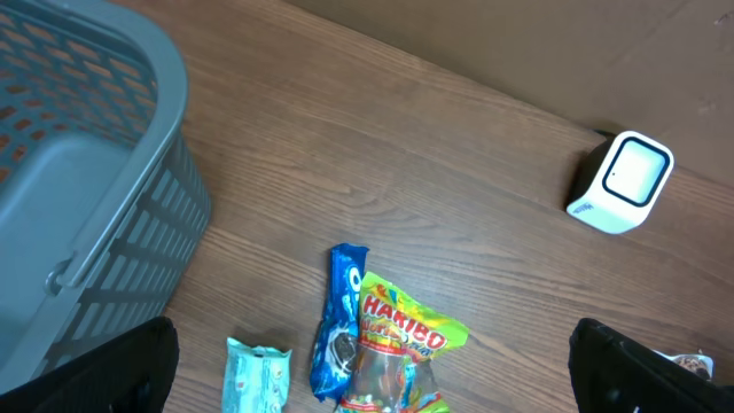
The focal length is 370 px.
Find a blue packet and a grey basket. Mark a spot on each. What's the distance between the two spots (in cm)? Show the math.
Blue packet: pixel (335, 348), depth ≈ 44.2 cm
Grey basket: pixel (106, 207), depth ≈ 21.9 cm
Offset across the image ≈ 20.4 cm
Depth offset = 44.2 - 21.9 = 22.3 cm
Total distance = sqrt(offset across the image^2 + depth offset^2) = sqrt(20.4^2 + 22.3^2) = 30.2 cm
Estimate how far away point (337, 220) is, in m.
0.516
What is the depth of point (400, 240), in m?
0.520
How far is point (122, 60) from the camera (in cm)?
28.0
